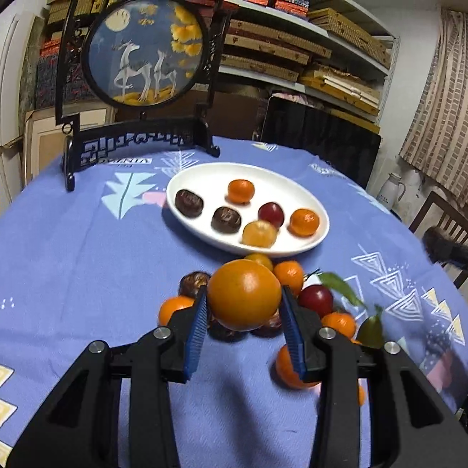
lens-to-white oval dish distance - 15.7 inches
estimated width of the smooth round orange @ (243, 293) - 1.4 inches
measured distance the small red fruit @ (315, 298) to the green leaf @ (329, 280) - 1.1 inches
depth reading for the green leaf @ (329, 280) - 8.7 inches
